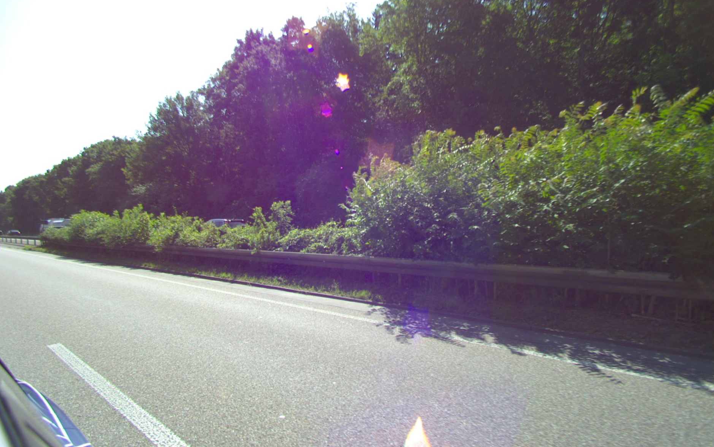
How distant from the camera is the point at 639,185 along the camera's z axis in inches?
243

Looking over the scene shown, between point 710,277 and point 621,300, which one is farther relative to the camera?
point 621,300

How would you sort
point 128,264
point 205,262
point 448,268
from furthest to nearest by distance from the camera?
point 128,264 > point 205,262 > point 448,268

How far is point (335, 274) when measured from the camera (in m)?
9.82

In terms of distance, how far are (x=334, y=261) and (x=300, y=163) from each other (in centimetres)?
2774

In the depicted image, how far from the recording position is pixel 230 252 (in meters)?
11.6

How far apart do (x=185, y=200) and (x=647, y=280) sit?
5232cm

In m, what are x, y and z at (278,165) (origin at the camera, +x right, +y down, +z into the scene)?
(-7.52, -5.42, 36.47)

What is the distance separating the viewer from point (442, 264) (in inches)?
271

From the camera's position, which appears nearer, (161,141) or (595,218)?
(595,218)

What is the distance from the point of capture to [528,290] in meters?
6.56

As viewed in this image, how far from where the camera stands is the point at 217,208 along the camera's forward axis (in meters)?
44.3

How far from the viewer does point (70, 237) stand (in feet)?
76.4

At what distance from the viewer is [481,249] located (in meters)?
6.11

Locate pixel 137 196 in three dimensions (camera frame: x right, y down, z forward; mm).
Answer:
(-34857, -4244, 59946)

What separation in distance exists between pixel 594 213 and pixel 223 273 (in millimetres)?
9636

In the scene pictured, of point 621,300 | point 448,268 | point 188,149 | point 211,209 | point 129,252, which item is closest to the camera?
point 621,300

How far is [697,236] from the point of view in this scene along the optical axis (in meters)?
4.69

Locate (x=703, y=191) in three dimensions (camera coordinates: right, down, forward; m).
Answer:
(4.34, -0.39, 4.80)

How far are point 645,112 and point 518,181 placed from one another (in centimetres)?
194

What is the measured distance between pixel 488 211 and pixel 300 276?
5374 mm

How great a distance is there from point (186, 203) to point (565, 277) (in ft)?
176

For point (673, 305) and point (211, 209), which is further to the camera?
point (211, 209)
